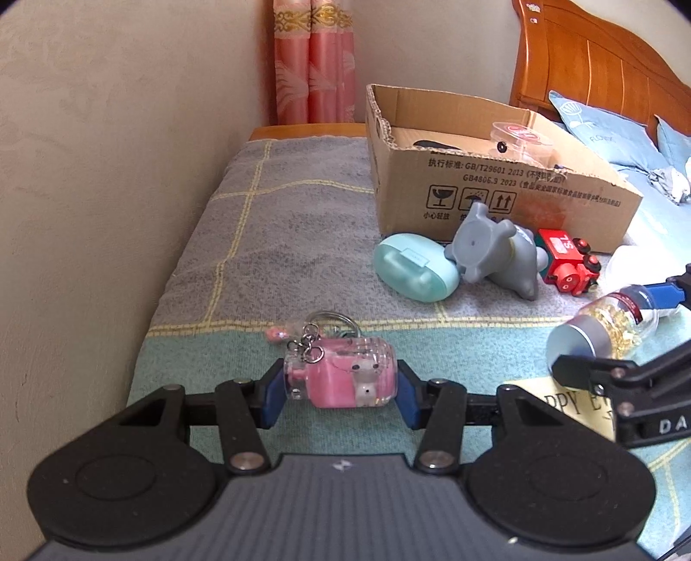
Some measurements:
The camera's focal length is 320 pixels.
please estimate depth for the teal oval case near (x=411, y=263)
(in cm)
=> About 19.5 cm from the camera.
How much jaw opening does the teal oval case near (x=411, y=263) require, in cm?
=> That'd be about 5.8 cm.
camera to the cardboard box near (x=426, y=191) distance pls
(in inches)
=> I'd estimate 7.9 in.
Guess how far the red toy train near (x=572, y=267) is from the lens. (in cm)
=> About 19.4 cm from the camera.
